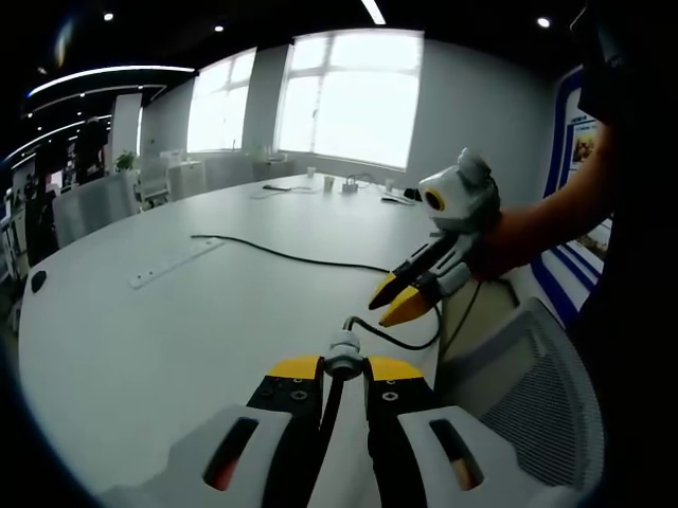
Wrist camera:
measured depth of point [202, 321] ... 1.0 feet
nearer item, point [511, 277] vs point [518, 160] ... Point [518, 160]
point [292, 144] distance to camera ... 9.0 feet
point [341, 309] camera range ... 1.3 feet
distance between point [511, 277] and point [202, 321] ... 9.6 feet
